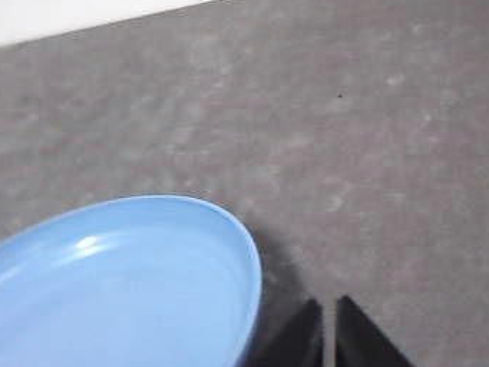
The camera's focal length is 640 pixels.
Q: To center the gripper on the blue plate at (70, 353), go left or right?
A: left
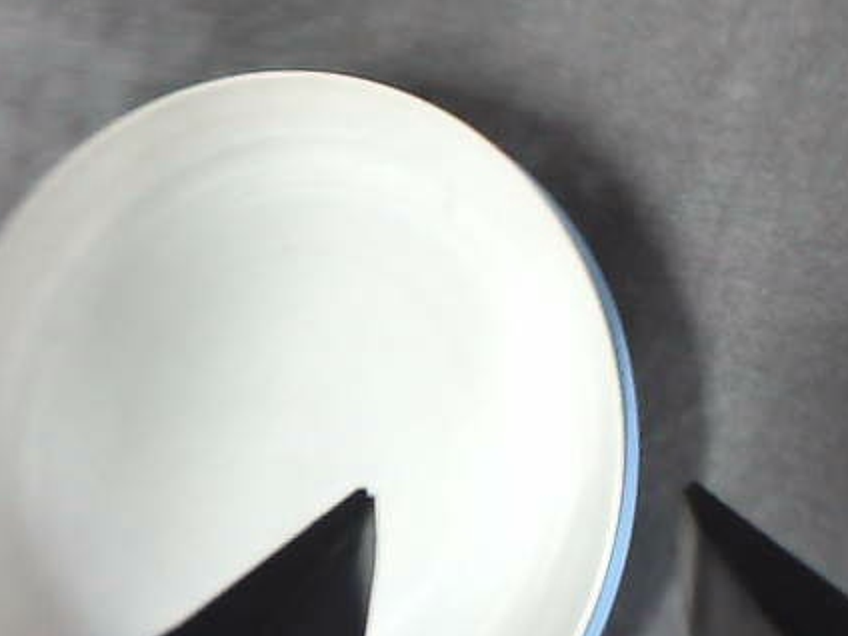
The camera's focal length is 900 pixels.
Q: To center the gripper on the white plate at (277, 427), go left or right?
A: left
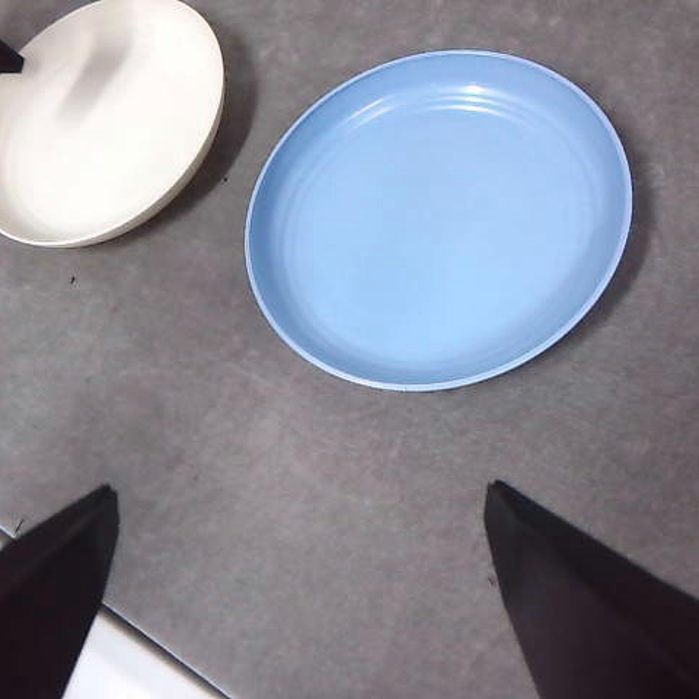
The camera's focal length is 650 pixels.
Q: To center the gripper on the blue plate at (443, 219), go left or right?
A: right
